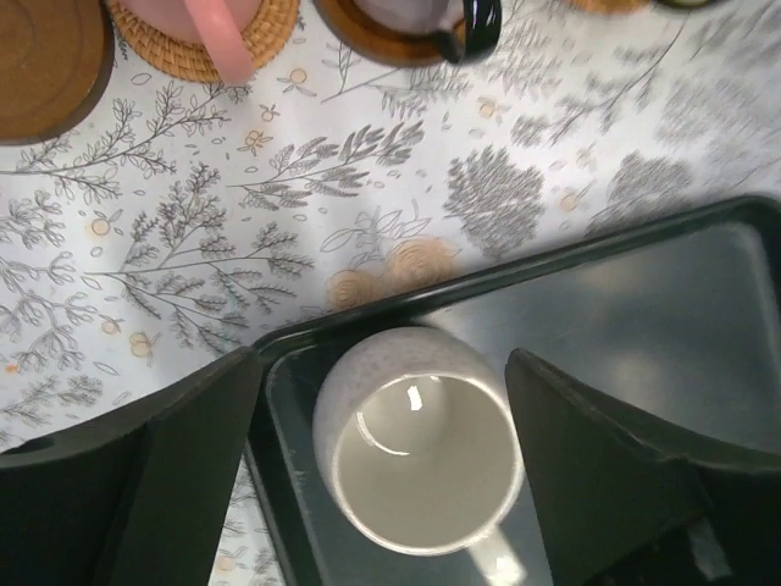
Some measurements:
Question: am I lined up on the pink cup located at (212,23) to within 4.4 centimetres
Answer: no

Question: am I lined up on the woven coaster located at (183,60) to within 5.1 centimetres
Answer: no

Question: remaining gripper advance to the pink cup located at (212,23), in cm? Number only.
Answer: 9.5

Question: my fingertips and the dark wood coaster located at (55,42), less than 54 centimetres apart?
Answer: yes

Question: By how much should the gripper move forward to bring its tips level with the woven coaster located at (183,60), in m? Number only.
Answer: 0.173

